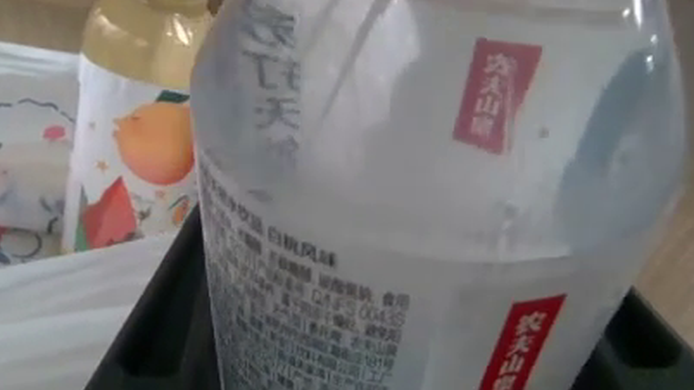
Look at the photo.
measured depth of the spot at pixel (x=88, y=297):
0.20 metres
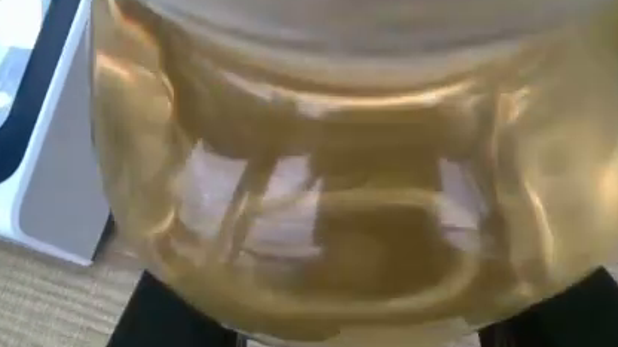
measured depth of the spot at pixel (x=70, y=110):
0.16 metres
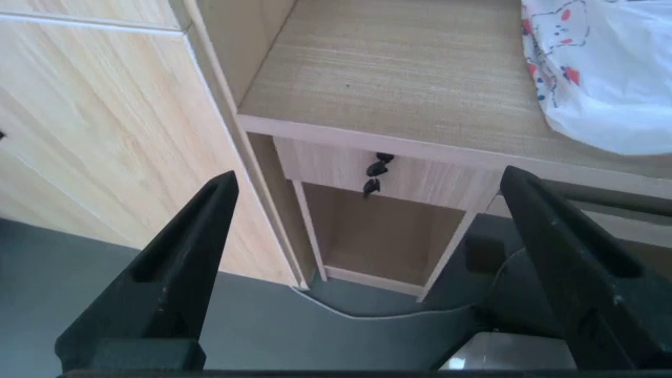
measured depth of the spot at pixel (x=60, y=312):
1.08 metres
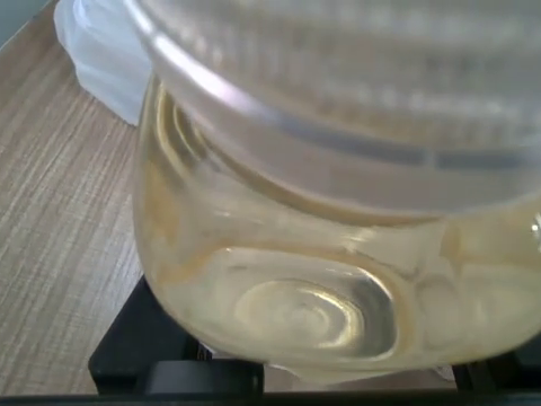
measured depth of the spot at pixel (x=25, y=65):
0.26 metres
